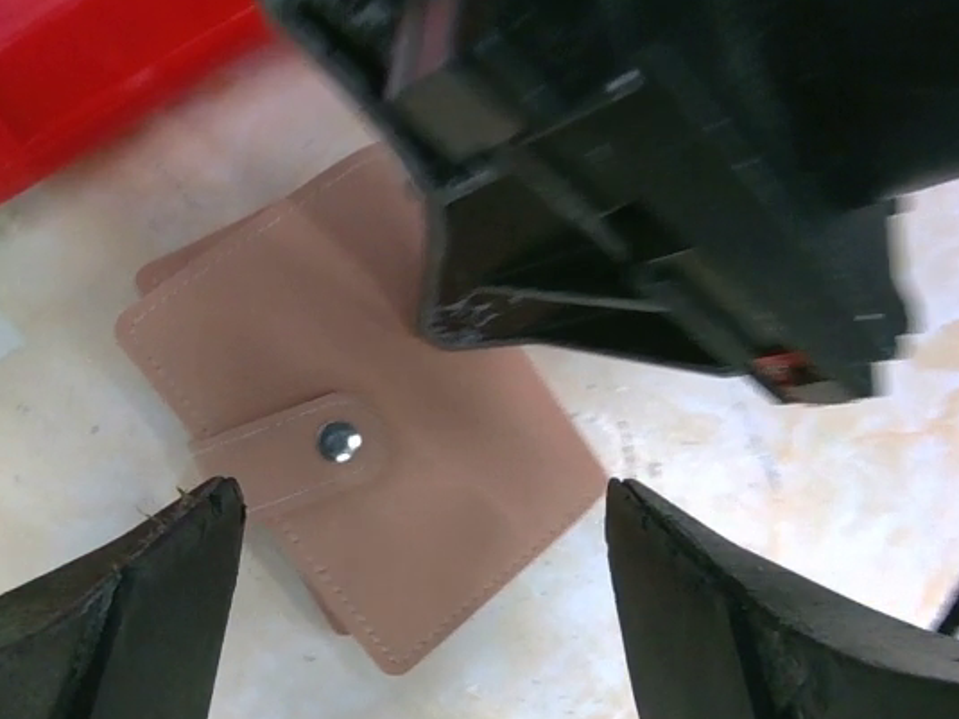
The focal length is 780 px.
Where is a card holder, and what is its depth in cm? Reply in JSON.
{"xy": [406, 454], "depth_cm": 17.9}
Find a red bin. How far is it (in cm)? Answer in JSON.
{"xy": [15, 60], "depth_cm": 15.0}
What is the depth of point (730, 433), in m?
0.215
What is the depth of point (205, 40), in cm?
16.8
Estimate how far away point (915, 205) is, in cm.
23.3
